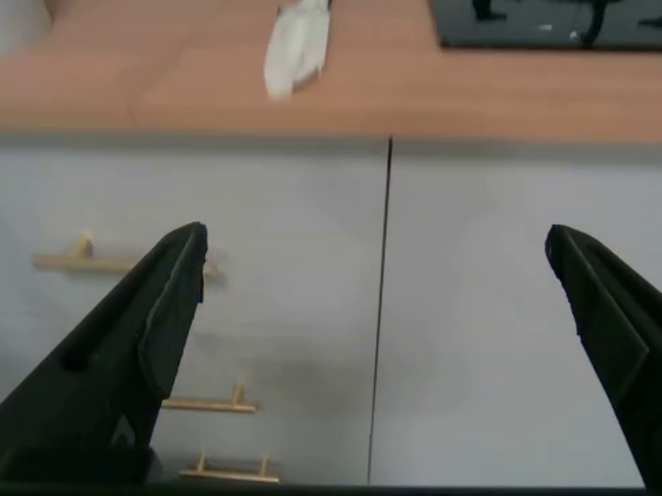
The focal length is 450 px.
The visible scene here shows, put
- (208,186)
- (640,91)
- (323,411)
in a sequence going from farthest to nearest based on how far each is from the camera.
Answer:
(323,411) → (208,186) → (640,91)

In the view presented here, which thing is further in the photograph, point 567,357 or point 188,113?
point 567,357

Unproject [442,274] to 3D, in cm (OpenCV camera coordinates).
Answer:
(10.1, 2.5, 41.2)

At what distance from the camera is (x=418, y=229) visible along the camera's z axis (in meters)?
0.371

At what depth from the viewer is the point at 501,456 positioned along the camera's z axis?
60.5cm

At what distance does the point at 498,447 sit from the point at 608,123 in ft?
1.590

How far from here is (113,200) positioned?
36.0 cm

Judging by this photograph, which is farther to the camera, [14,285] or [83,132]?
[14,285]

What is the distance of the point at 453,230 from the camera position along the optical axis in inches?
14.51

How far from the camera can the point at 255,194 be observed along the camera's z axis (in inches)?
13.78

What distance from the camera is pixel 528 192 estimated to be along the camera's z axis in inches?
13.09

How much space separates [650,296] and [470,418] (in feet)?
1.923

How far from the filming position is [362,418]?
0.637 m

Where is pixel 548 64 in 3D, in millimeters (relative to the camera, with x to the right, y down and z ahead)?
(145, -123, 297)

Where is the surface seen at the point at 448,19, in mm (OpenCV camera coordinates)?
(88, -170, 334)

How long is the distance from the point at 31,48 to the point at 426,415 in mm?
585

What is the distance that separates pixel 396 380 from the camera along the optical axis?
1.853ft

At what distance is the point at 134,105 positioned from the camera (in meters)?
0.275

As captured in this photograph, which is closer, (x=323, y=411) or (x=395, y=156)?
(x=395, y=156)

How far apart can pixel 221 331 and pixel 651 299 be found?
45.0 cm

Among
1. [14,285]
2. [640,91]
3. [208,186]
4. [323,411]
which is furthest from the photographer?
[323,411]

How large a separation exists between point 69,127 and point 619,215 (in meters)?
0.397

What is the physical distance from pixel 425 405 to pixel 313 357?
18.6 centimetres
